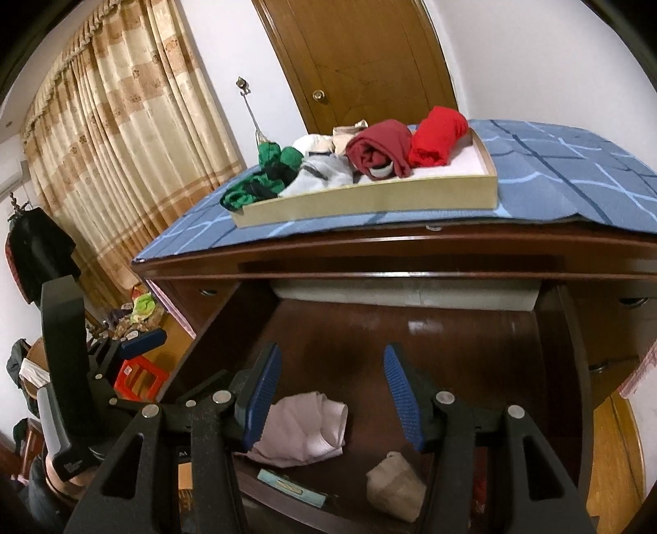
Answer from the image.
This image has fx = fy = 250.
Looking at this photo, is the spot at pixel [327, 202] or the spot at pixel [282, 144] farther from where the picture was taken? the spot at pixel [282, 144]
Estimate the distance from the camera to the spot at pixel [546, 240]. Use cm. 13.5 centimetres
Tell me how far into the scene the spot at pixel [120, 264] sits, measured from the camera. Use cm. 169.3 centimetres
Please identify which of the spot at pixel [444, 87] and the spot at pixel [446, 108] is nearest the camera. the spot at pixel [446, 108]
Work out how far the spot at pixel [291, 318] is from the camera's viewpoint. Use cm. 38.1 centimetres
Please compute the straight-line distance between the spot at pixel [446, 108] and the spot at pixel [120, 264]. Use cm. 251.9 centimetres
